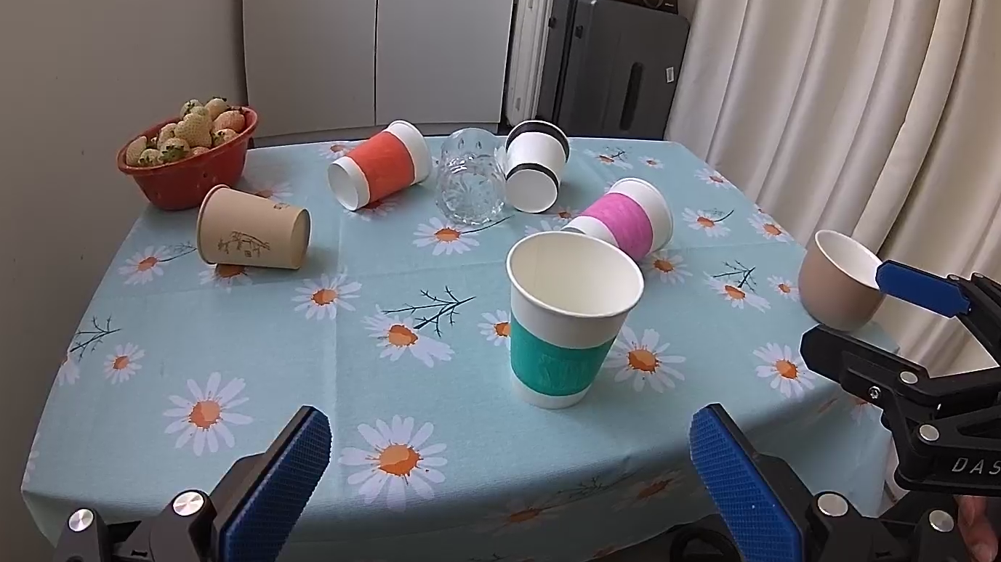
Question: A scanner reads this picture one horizontal line at a time, beginning with the bottom line. Which of the orange-sleeved cup seen at (387,162) or the green-sleeved paper cup seen at (573,287) does it reach first?
Answer: the green-sleeved paper cup

Question: If the green-sleeved paper cup seen at (573,287) started tipping sideways toward the orange-sleeved cup seen at (387,162), which side of the green-sleeved paper cup seen at (573,287), left or right as the camera sees it, would need a brace?
Answer: left

Question: Suppose the orange-sleeved cup seen at (387,162) is moved to where the green-sleeved paper cup seen at (573,287) now sits. Which way does it go in the image, left or right?
Answer: right

Question: Moving your eyes upward from the bottom of the picture, which do you hit first: the green-sleeved paper cup seen at (573,287) or the orange-sleeved cup seen at (387,162)?
Answer: the green-sleeved paper cup

